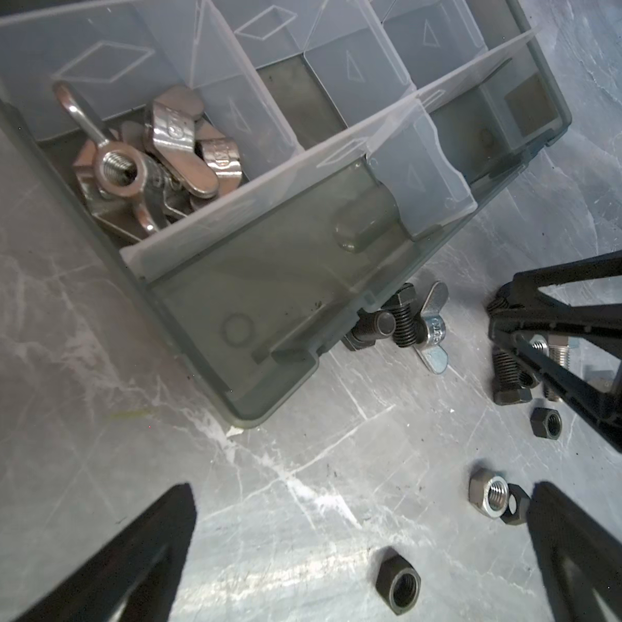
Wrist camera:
Operator: If the gripper is at the image centre, which way, left or right, must it move in the image to get away from the black hex nut at (547, 422)?
Robot: Left.
Operator: Does a leftward nudge carry the black hex nut at (547, 422) toward the centre or away from the centre of the image?
Robot: Toward the centre.
